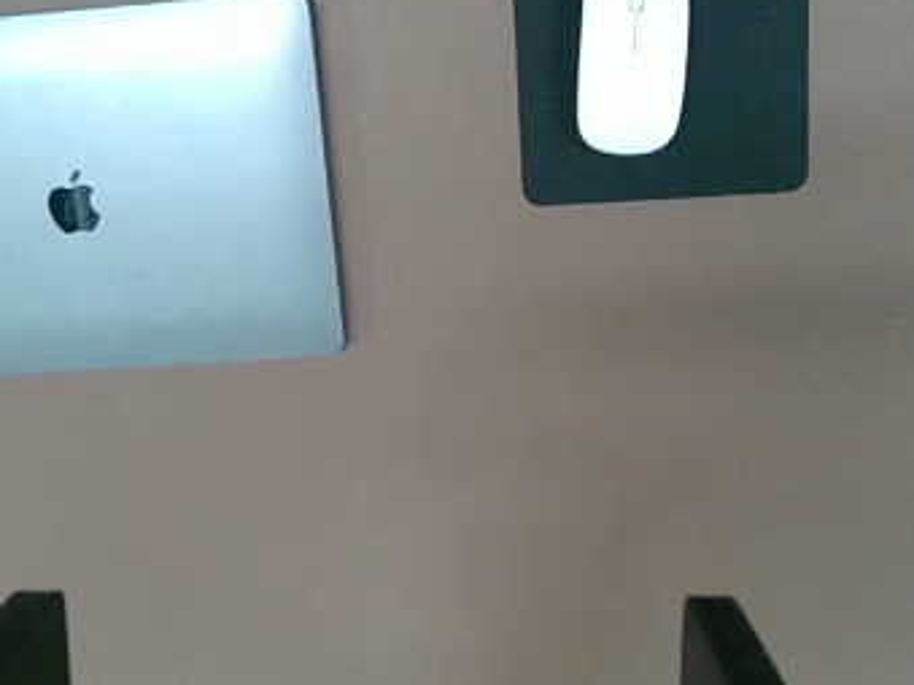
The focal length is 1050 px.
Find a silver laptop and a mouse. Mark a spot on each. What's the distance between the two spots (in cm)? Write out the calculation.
Silver laptop: pixel (74, 190), depth ≈ 61.5 cm
Mouse: pixel (632, 68), depth ≈ 57.0 cm
Difference in the image plane ≈ 32.7 cm
Depth difference = 61.5 − 57.0 = 4.5 cm
Distance = √(difference in the image plane² + depth difference²) = √(32.7² + 4.5²) = 33.0 cm
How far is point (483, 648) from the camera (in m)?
0.678
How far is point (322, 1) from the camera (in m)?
0.593
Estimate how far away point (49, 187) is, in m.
0.615
